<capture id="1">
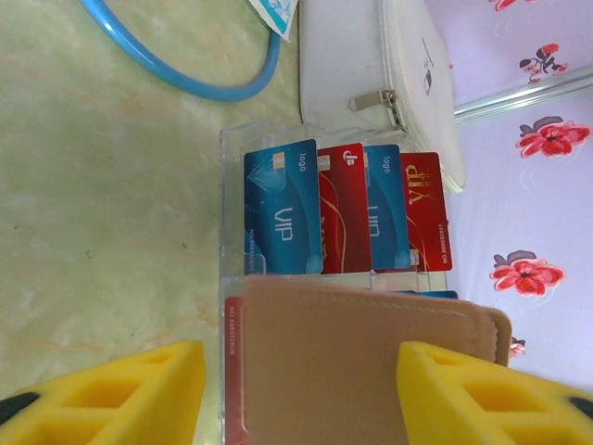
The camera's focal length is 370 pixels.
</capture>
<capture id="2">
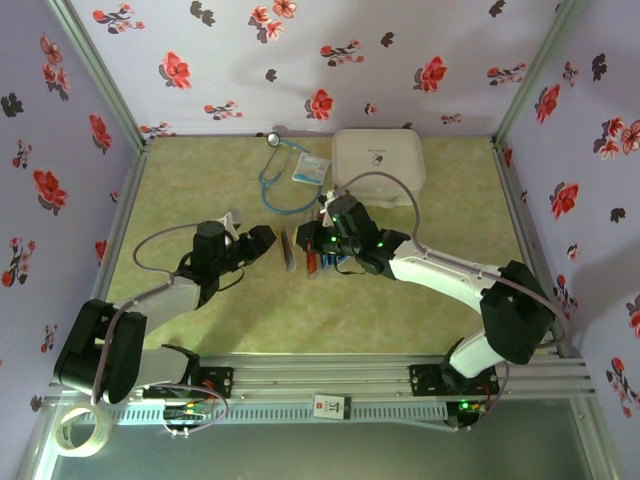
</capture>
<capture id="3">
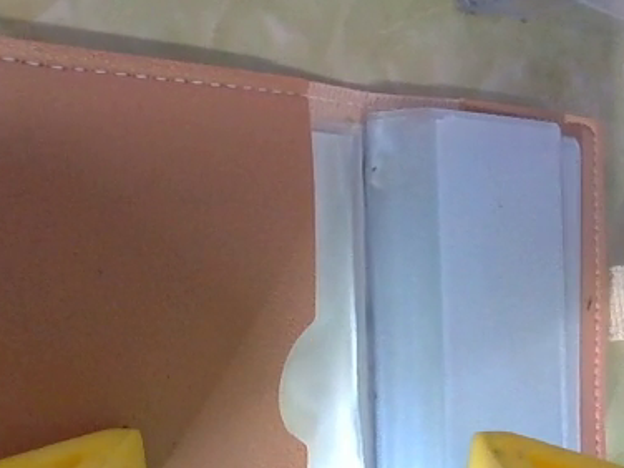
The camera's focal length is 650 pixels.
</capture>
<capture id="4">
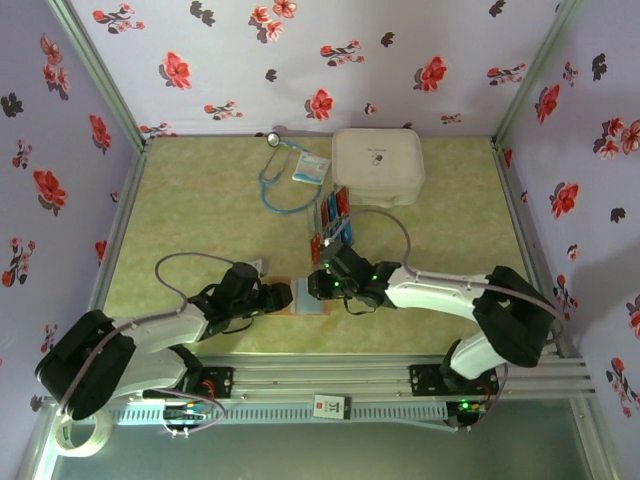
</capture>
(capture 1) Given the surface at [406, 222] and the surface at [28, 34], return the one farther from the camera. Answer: The surface at [406, 222].
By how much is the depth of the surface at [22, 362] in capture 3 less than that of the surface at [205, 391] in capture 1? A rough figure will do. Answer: 11 cm.
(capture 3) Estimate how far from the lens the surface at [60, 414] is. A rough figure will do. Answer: 9 cm.
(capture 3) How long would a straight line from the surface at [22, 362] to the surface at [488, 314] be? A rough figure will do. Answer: 9 cm.
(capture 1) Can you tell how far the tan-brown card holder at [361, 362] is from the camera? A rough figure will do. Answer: 10 cm.
